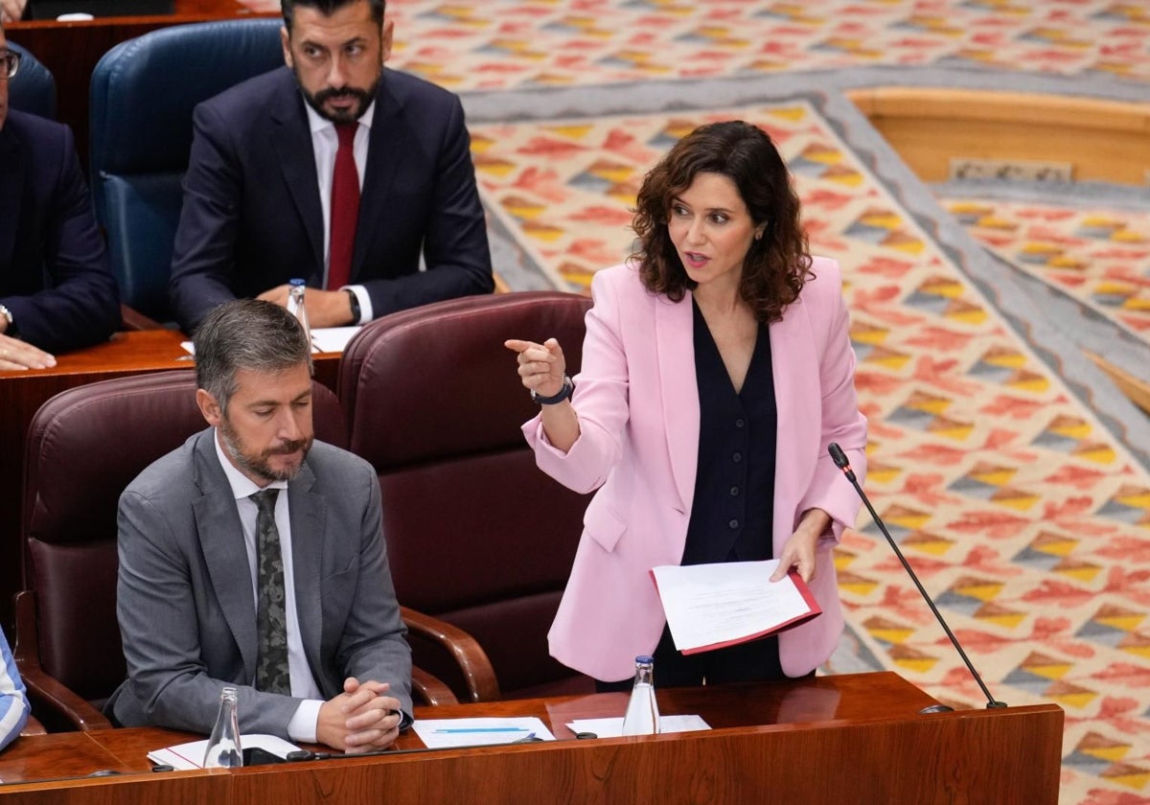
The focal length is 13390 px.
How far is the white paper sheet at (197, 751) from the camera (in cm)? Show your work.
Edge pixels: (150, 760), (293, 743)
Real size: about 21.1 cm
Apparent size = sqrt((293 - 150)^2 + (760 - 743)^2) = 144 px
Depth = focal length * real size / apparent size = 13390 * 21.1 / 144 = 1962.0 cm
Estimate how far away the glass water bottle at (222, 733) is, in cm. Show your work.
Edge pixels: (223, 687), (222, 768)
Real size: about 11.7 cm
Apparent size = sqrt((223 - 222)^2 + (768 - 687)^2) = 81 px
Depth = focal length * real size / apparent size = 13390 * 11.7 / 81 = 1934.1 cm
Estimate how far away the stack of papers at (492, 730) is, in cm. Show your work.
Edge pixels: (417, 735), (549, 729)
Real size: about 19.4 cm
Apparent size = sqrt((549 - 417)^2 + (735 - 729)^2) = 132 px
Depth = focal length * real size / apparent size = 13390 * 19.4 / 132 = 1967.9 cm
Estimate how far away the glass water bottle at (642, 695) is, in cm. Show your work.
Edge pixels: (640, 655), (640, 735)
Real size: about 11.7 cm
Apparent size = 735 - 655 = 80 px
Depth = focal length * real size / apparent size = 13390 * 11.7 / 80 = 1958.3 cm
